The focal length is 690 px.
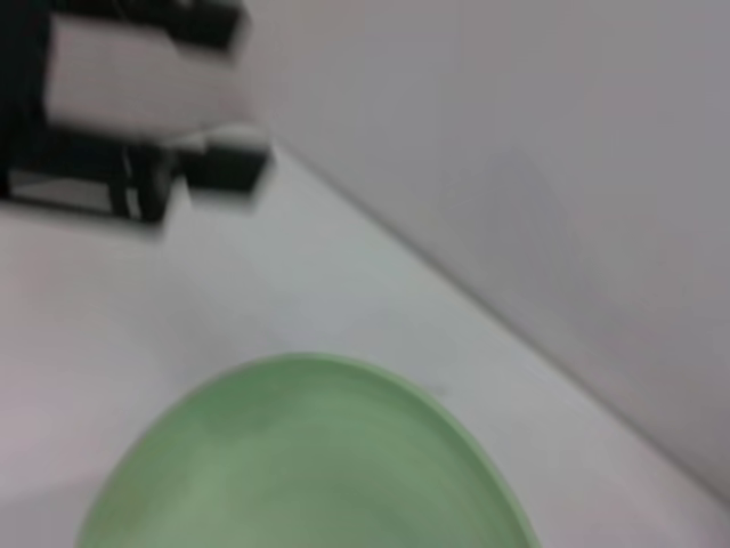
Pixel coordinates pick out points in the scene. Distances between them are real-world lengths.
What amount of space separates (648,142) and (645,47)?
4.4 cm

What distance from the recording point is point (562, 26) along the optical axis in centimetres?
33.7

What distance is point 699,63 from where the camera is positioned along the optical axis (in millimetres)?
296

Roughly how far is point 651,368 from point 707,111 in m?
0.149

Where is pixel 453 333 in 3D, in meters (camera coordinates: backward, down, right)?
(-0.455, 0.038, 0.053)

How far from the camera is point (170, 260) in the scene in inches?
18.96

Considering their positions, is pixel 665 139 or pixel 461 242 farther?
pixel 461 242

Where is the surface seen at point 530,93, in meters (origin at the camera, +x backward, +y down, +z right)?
(-0.370, -0.097, 0.084)

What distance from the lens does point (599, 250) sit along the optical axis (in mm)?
380

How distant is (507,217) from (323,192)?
18.4cm

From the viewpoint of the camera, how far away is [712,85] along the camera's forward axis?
296mm

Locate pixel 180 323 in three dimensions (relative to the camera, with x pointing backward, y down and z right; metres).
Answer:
(-0.439, 0.030, -0.122)

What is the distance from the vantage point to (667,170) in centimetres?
33.0

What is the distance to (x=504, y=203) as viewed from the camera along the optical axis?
419mm

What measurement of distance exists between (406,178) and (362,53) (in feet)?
0.289

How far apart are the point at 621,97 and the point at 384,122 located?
0.180 meters

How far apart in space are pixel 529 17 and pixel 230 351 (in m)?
0.253

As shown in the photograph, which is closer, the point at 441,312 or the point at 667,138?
the point at 667,138

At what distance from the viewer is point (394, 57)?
1.435 feet

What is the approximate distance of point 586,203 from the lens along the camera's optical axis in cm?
37.4

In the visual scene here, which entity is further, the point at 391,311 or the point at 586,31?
the point at 391,311
